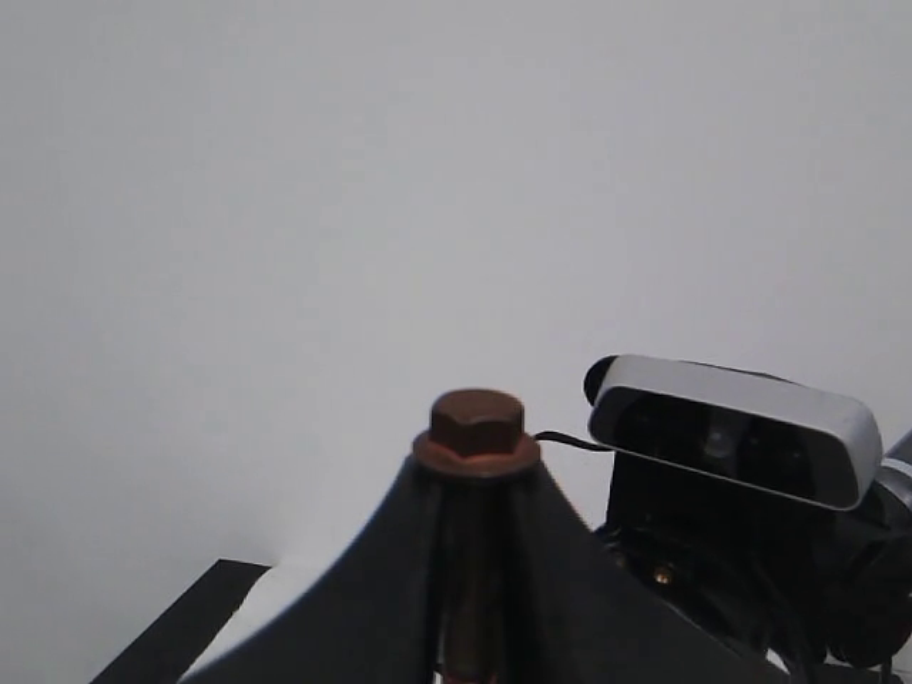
From the lens, the bolt is about 10.6 cm away.
The real-world width of the bolt is close to 1.5 cm.
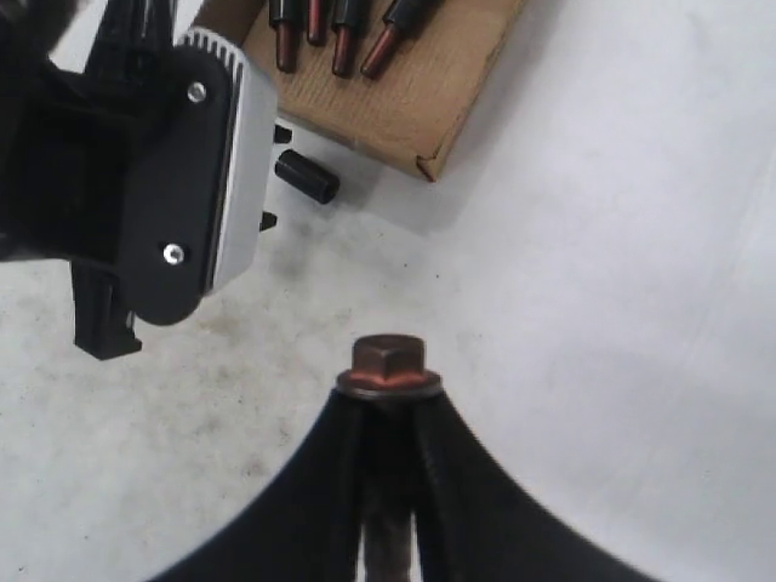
From the lens, the copper bolt is about 10.6 cm away.
The real-world width of the sleeve is close to 1.8 cm.
